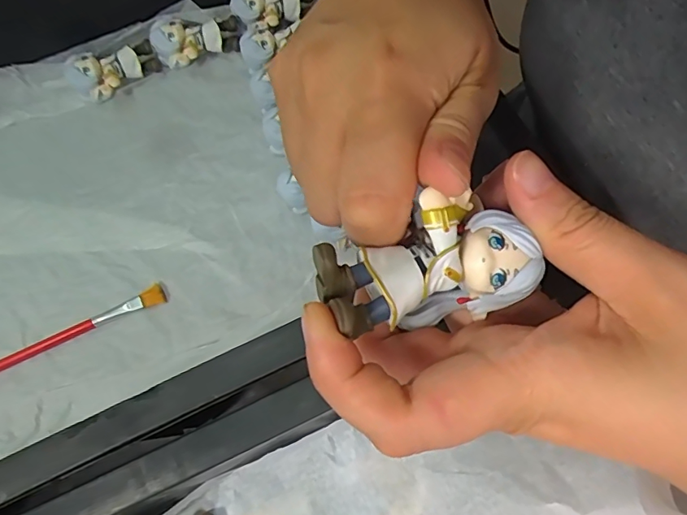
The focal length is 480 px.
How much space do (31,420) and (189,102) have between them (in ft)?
0.757

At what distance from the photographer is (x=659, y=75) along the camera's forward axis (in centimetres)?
19.4

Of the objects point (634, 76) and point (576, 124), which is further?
point (576, 124)

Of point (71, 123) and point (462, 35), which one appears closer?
point (462, 35)

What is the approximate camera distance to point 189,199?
1.072 feet

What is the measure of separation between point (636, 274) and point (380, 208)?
63 mm

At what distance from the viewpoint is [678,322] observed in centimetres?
10.8

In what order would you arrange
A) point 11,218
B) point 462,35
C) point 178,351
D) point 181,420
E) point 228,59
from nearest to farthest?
1. point 462,35
2. point 181,420
3. point 178,351
4. point 11,218
5. point 228,59

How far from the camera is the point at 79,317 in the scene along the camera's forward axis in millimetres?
296

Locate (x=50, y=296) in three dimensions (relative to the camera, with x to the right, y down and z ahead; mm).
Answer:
(-185, 25, 303)

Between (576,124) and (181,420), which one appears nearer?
(181,420)

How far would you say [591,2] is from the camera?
0.204 metres

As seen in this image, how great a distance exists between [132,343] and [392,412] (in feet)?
0.763

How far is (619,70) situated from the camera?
202 millimetres

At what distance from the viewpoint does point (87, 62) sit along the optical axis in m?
0.333

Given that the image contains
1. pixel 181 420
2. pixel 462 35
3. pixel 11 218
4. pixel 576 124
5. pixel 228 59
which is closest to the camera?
pixel 462 35

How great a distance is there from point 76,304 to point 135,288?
36mm

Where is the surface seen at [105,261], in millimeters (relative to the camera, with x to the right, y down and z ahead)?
(-155, 2, 312)

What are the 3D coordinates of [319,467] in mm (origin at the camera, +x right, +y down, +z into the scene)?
(-12, 105, 239)

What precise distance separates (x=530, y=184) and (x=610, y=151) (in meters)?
0.115

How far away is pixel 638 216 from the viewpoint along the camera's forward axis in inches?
8.30

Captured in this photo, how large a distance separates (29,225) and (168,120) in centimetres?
11.7

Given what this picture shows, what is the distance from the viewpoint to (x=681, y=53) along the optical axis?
0.187 meters
